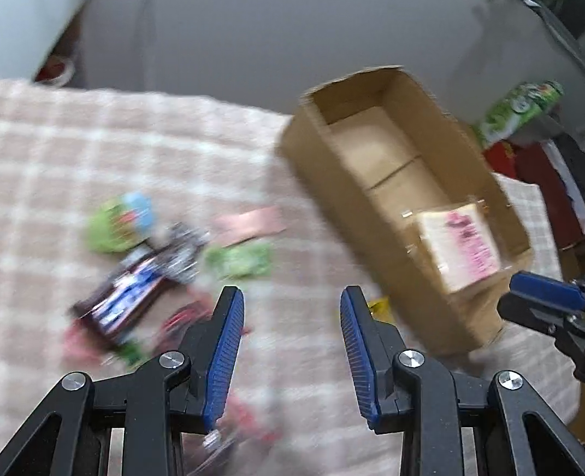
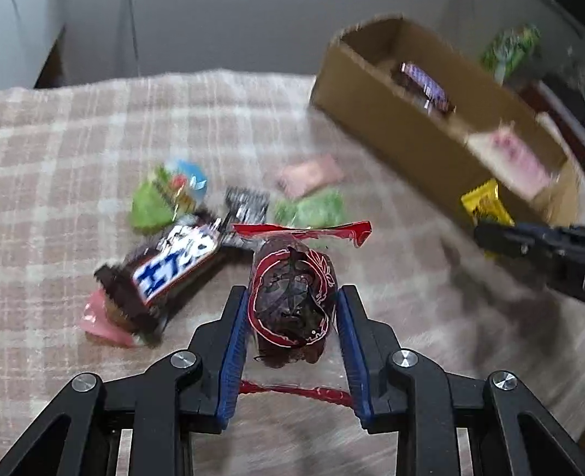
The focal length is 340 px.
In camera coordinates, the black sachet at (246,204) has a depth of 208 millimeters.
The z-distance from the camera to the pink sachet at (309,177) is 229 millimeters.
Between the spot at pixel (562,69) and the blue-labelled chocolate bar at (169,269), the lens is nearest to the blue-labelled chocolate bar at (169,269).
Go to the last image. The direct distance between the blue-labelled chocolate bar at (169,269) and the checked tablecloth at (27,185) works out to 127 millimeters.
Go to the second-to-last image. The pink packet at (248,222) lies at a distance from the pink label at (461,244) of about 195 millimeters.
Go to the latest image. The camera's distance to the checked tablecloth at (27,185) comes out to 169 millimeters.
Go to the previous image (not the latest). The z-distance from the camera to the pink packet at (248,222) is 258 millimeters.
